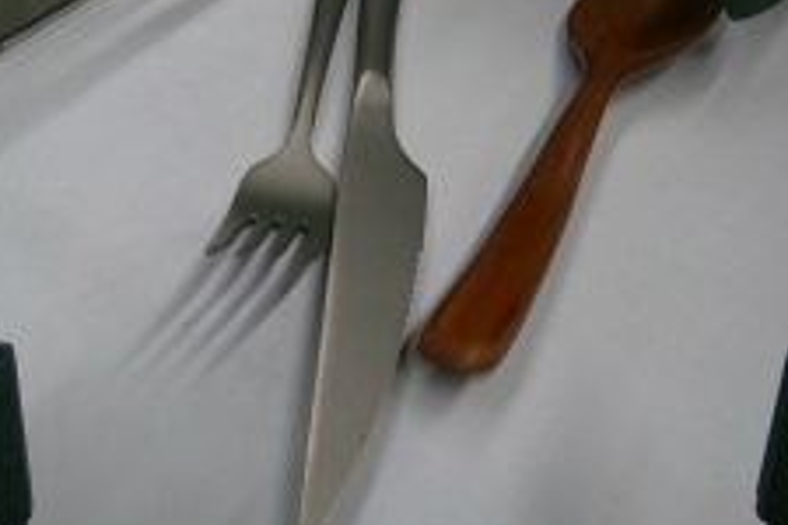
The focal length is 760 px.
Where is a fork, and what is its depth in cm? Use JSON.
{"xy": [285, 190], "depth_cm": 18.0}
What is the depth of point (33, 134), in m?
0.188
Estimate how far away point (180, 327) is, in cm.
15.7
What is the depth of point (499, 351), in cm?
15.3
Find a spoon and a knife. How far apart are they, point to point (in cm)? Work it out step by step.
Spoon: pixel (649, 8), depth ≈ 21.9 cm
Knife: pixel (379, 183), depth ≈ 18.0 cm
Gap in the image plane ≈ 10.0 cm
Depth gap = 21.9 - 18.0 = 3.9 cm
Straight-line distance = sqrt(gap in the image plane^2 + depth gap^2) = sqrt(10.0^2 + 3.9^2) = 10.7 cm
